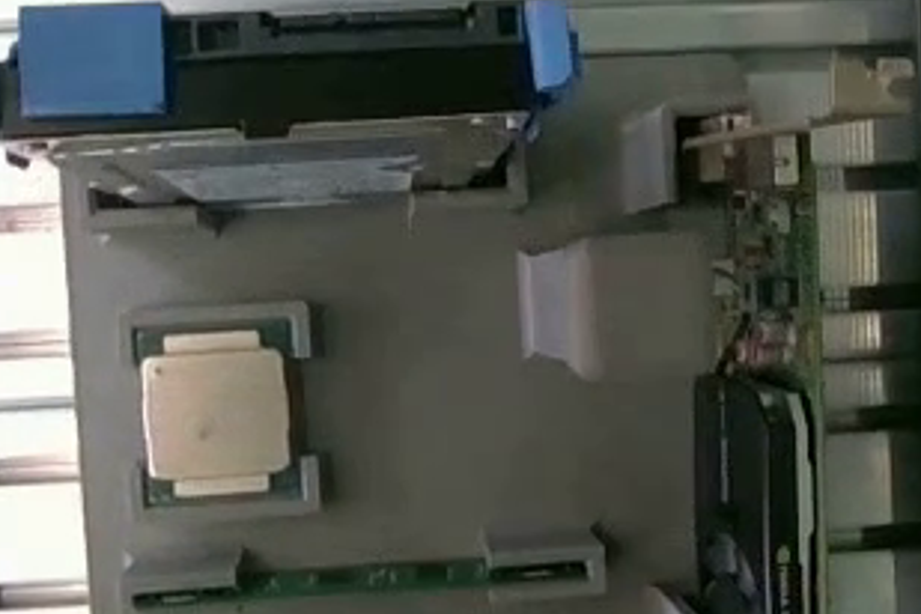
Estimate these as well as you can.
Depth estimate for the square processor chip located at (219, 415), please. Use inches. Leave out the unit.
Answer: 13.9
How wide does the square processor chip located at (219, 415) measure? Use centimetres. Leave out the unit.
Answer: 4.4
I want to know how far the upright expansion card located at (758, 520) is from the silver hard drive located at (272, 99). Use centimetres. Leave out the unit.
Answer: 17.4
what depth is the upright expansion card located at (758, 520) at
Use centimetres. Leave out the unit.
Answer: 31.0
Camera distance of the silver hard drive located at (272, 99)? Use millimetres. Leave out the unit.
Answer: 220
